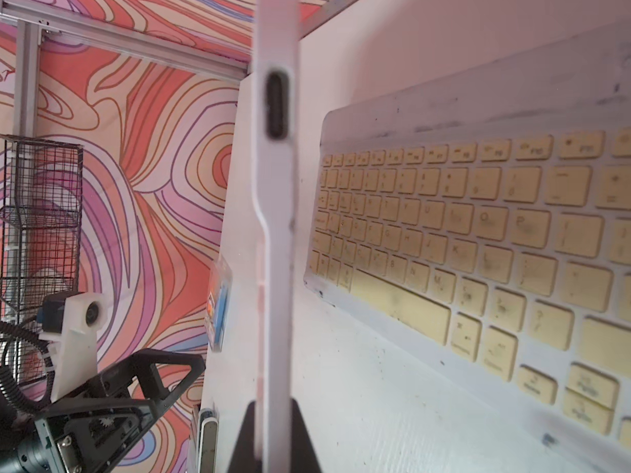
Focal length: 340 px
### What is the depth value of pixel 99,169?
Roughly 0.620 m.

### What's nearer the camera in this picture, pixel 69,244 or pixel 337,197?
Pixel 337,197 is closer.

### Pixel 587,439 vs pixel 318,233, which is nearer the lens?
That's pixel 587,439.

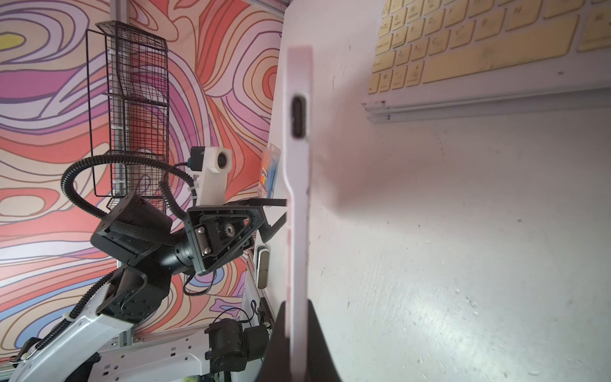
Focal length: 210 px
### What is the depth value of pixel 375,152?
Roughly 0.264 m.

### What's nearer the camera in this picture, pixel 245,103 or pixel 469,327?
Pixel 469,327 is closer.

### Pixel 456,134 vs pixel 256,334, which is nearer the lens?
That's pixel 456,134.

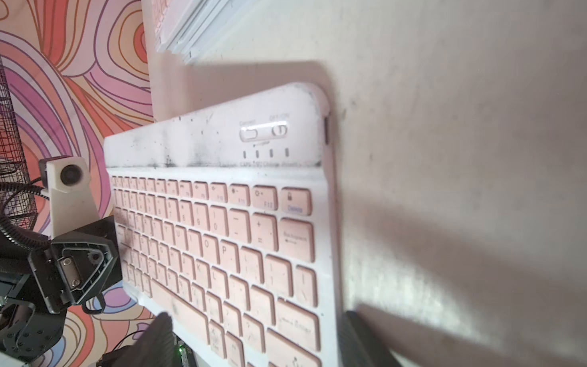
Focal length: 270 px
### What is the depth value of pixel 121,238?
Roughly 0.267 m.

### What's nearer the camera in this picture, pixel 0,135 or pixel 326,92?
Pixel 326,92 is closer.

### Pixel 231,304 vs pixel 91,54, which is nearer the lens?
That's pixel 231,304.

